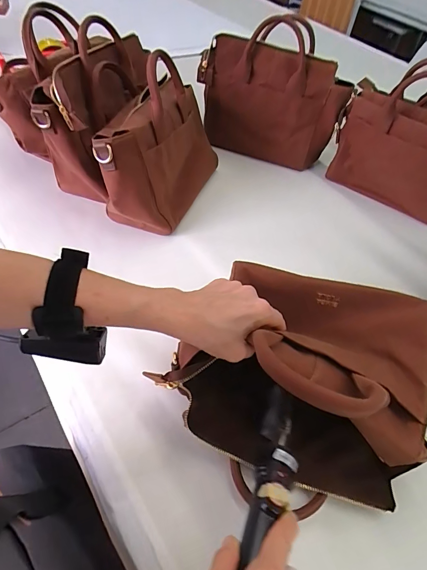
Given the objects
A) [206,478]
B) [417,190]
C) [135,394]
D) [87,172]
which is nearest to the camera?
[206,478]

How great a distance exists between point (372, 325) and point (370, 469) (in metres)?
0.156

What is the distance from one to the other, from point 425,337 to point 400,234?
368 millimetres

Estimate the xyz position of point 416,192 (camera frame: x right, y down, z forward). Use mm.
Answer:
(391, -177, 676)

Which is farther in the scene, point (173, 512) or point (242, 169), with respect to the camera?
point (242, 169)

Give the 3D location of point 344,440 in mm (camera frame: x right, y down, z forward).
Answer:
(149, 177, 398)

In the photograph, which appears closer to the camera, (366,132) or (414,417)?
(414,417)

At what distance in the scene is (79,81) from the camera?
1.821 ft

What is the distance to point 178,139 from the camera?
1.910ft

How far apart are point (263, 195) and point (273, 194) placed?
2.1cm

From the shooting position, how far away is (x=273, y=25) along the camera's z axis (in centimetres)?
70.6

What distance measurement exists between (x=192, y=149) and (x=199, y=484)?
52.6cm

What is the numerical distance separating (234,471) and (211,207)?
18.34 inches

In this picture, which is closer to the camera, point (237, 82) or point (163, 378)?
point (163, 378)

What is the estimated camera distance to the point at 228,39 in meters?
0.694

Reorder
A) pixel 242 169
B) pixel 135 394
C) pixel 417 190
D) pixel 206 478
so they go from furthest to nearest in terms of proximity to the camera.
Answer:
1. pixel 242 169
2. pixel 417 190
3. pixel 135 394
4. pixel 206 478

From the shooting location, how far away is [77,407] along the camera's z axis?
40.5 centimetres

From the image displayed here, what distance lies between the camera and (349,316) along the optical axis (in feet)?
1.345

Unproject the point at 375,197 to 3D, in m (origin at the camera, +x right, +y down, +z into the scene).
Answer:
(0.340, -0.183, 0.734)

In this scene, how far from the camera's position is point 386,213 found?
27.82 inches

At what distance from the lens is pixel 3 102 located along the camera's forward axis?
603mm

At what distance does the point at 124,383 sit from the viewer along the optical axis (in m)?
0.415

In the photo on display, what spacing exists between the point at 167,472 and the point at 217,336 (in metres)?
0.174
